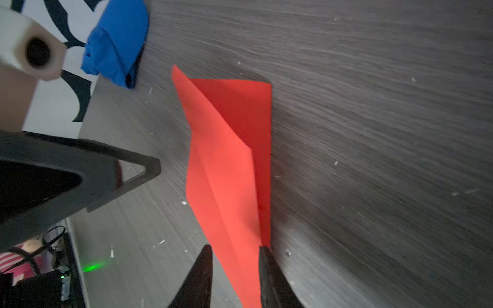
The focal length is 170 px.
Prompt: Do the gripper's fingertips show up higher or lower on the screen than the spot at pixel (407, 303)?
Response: higher

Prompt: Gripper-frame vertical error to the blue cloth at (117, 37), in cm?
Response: 12.2 up

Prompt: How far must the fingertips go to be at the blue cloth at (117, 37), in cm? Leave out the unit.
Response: 35.9

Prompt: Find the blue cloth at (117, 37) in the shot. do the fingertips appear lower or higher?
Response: lower

